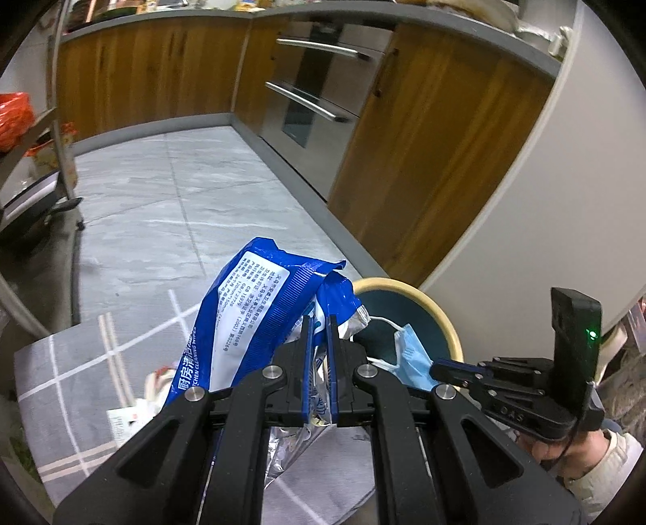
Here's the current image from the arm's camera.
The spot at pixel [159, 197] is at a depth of 780 mm.
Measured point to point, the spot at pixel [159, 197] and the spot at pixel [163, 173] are 190 mm apart.
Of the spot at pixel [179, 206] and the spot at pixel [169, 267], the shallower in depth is the spot at pixel [169, 267].
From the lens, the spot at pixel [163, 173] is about 880 mm away.
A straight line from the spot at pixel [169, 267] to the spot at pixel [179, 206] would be 282 mm long.
